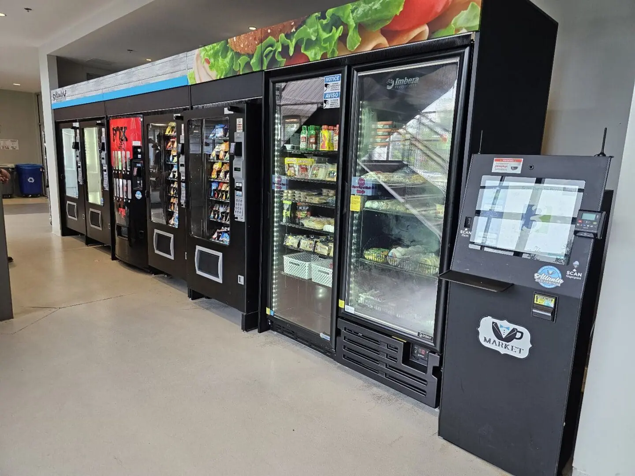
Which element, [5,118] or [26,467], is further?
[5,118]

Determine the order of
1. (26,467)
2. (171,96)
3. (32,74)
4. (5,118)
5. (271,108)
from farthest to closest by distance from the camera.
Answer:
(5,118)
(32,74)
(171,96)
(271,108)
(26,467)

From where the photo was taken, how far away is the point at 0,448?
2.17m

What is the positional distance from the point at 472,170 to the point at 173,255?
360 cm

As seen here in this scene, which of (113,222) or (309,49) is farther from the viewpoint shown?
(113,222)

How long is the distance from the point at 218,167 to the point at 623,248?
3300mm

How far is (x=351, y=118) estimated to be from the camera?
2.80 m

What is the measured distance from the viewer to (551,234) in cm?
185

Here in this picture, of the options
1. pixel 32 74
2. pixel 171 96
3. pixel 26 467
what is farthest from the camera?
pixel 32 74

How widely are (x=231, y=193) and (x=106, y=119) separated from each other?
128 inches

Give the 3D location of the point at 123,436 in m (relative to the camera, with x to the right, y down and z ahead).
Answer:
(-1.07, 1.09, 2.29)

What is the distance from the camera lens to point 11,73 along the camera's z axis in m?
10.5

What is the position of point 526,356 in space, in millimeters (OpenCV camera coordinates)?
(971, 553, 1939)

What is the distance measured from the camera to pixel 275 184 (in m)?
3.43

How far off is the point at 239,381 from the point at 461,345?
1529 millimetres

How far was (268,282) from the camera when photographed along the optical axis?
3.60 meters

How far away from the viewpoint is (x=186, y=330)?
367 centimetres

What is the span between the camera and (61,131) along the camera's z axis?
7238 mm

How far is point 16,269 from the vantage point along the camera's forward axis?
5.41 m

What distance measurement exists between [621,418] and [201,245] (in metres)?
3.45

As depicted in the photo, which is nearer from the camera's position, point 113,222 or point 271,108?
point 271,108

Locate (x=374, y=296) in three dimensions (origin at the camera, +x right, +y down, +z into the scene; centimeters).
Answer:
(43, 44, 312)

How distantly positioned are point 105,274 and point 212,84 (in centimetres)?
288
